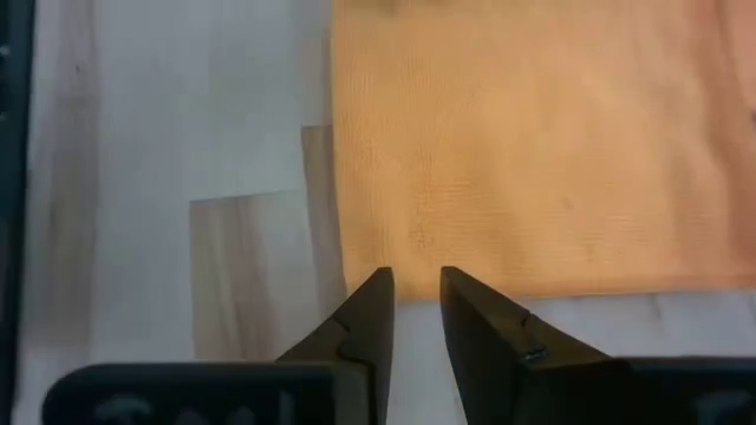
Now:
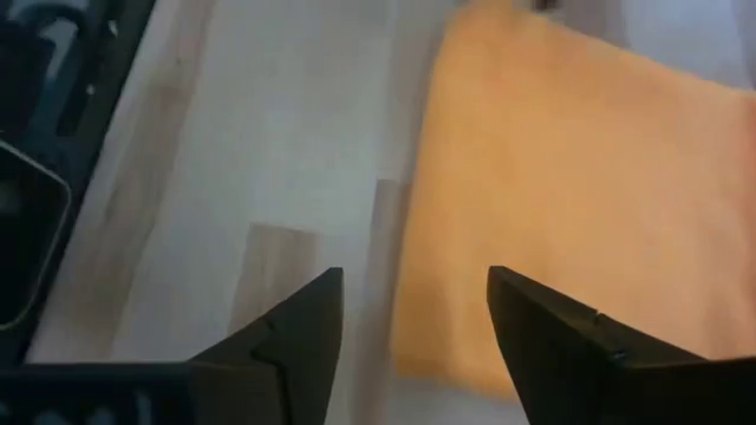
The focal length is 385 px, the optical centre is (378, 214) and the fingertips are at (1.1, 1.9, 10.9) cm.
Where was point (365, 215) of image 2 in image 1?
[296, 165]
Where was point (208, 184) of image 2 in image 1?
[137, 176]
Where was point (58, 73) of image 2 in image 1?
out of view
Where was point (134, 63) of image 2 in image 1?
[32, 81]
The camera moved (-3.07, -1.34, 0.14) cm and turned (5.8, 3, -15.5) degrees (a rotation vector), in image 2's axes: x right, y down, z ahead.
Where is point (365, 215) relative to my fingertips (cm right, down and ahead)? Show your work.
Match in image 1: (296, 165)
Lens distortion: small
Without the rotation = (296, 165) rotated by (-5.8, -3, 15.5) degrees = (287, 181)
Disparity in x = 287 − 365 = -78 px
Pixels from centre = 287 − 378 = -91 px
Depth = (focal length × move right − pixels from centre × move ahead) / disparity = (385 × (-3.07) − (-91) × 0.14) / (-78) = (-1181.95 − (-12.74)) / (-78) = -1169.21 / (-78) = 15.0 cm
Right of the camera = (x − centre x) × depth / focal length = (365 − 378) × 15.0 / 385 = -0.5 cm
Down from the camera = (y − centre y) × depth / focal length = (215 − 214) × 15.0 / 385 = 0.0 cm
From the fingertips = (right, down, depth) − fingertips = (-0.5, 0.0, 15.0) − (1.1, 1.9, 10.9) = (-1.6, -1.9, 4.1) cm
Would the fingertips close on that exact spot? no
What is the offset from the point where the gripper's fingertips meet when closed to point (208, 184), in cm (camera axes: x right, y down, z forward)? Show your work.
Match in image 1: (137, 176)
Lens distortion: small
Without the rotation = (137, 176) rotated by (-5.8, -3, 15.5) degrees = (126, 147)
Disparity in x = 126 − 208 = -82 px
Pixels from centre = 126 − 378 = -252 px
Depth = (focal length × move right − pixels from centre × move ahead) / disparity = (385 × (-3.07) − (-252) × 0.14) / (-82) = (-1181.95 − (-35.28)) / (-82) = -1146.67 / (-82) = 14.0 cm
Right of the camera = (x − centre x) × depth / focal length = (208 − 378) × 14.0 / 385 = -6.2 cm
Down from the camera = (y − centre y) × depth / focal length = (184 − 214) × 14.0 / 385 = -1.1 cm
From the fingertips = (right, down, depth) − fingertips = (-6.2, -1.1, 14.0) − (1.1, 1.9, 10.9) = (-7.3, -3.0, 3.1) cm
Would the fingertips close on that exact spot? no
